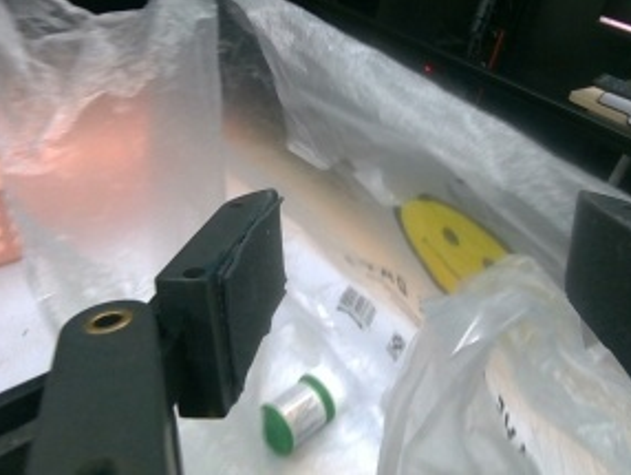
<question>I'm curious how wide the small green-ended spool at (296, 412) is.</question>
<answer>roughly 3.7 cm</answer>
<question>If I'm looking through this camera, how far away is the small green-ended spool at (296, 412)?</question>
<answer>33.4 cm from the camera.</answer>
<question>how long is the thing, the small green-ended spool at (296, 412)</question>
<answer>It's about 5.3 cm long.</answer>
